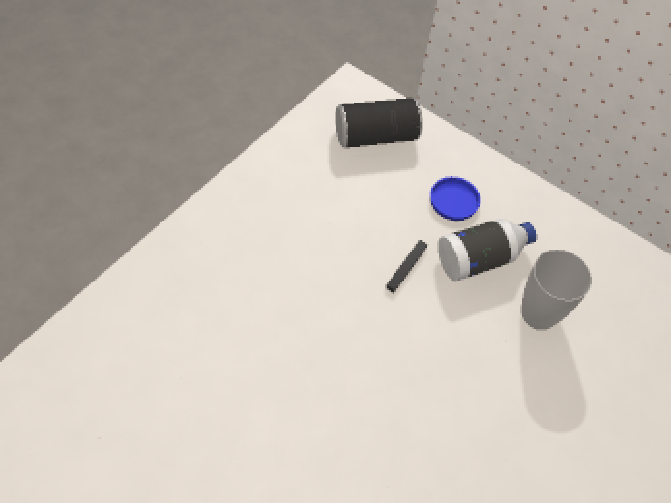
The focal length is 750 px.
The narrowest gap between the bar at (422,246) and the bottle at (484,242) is 1.8 cm.
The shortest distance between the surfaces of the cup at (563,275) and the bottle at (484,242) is 4.2 cm.
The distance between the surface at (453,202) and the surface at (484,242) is 12.6 cm.
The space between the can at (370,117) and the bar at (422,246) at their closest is 17.0 cm.
